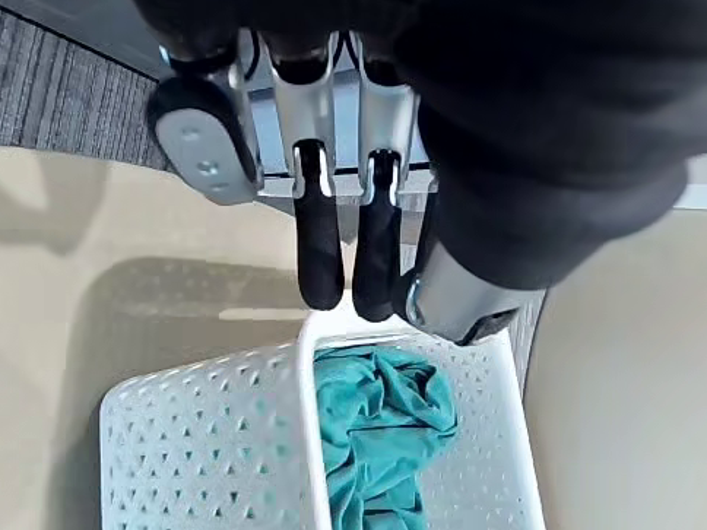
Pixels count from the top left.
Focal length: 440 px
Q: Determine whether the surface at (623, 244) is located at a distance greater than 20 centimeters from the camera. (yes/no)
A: yes
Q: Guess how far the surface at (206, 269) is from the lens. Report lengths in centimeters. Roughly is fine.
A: 24 centimeters
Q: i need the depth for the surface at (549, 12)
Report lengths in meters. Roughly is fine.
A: 0.04 meters
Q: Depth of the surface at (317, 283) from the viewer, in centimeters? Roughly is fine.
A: 13 centimeters
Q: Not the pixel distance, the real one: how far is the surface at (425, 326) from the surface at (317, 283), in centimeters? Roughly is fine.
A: 4 centimeters
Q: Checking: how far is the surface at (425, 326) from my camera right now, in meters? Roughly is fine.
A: 0.10 meters
